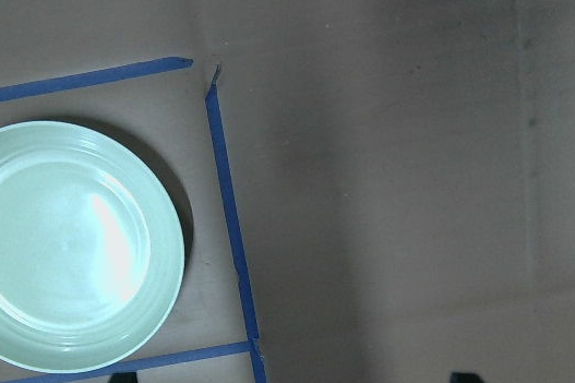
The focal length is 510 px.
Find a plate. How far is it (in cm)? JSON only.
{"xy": [52, 234], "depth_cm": 40.7}
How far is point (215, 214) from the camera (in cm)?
41.1
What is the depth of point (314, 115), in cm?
39.4
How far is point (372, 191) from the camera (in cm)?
40.9
